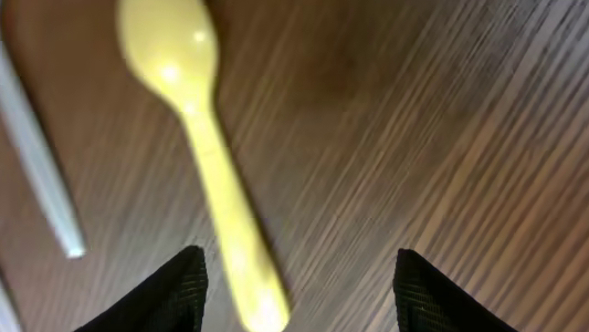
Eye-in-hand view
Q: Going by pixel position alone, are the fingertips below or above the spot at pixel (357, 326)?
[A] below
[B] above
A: B
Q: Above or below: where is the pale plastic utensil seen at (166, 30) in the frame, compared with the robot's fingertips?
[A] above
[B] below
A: A
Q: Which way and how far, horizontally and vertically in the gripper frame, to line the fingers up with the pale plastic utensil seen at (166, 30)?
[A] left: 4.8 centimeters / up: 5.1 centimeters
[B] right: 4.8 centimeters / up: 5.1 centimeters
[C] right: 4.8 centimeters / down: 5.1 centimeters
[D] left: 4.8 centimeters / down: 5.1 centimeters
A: A
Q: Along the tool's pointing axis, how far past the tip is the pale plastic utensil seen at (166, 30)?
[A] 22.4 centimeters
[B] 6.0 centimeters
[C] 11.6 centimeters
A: B
